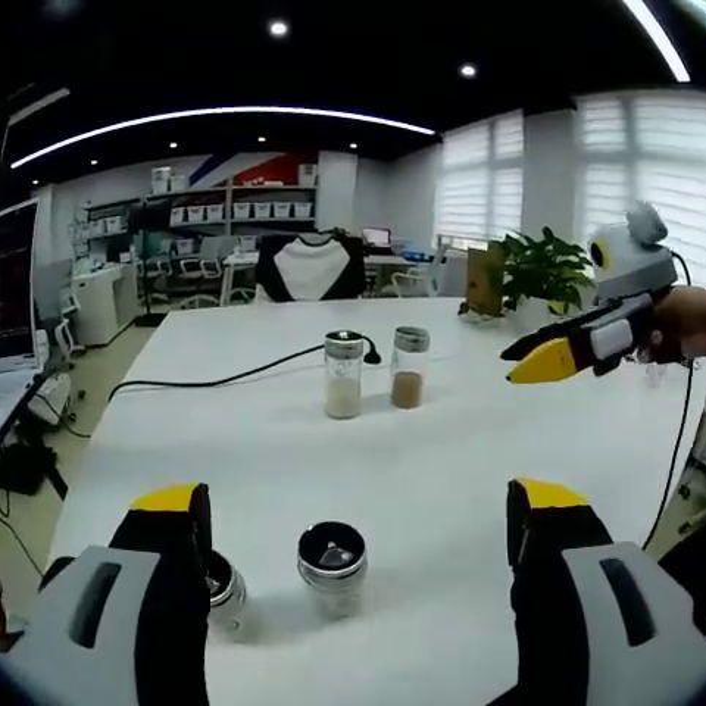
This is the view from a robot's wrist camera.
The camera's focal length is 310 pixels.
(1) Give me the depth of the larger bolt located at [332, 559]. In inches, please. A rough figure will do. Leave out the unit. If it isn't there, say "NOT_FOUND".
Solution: NOT_FOUND
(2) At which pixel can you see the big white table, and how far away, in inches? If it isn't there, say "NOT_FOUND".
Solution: [469, 443], 16 inches
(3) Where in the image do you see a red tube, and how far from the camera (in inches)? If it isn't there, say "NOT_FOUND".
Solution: NOT_FOUND
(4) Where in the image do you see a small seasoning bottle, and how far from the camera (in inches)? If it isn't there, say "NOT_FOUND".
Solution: [334, 565], 6 inches
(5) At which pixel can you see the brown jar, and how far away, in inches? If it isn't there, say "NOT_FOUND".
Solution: [411, 368], 19 inches
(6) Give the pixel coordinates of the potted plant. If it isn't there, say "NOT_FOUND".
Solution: [543, 274]
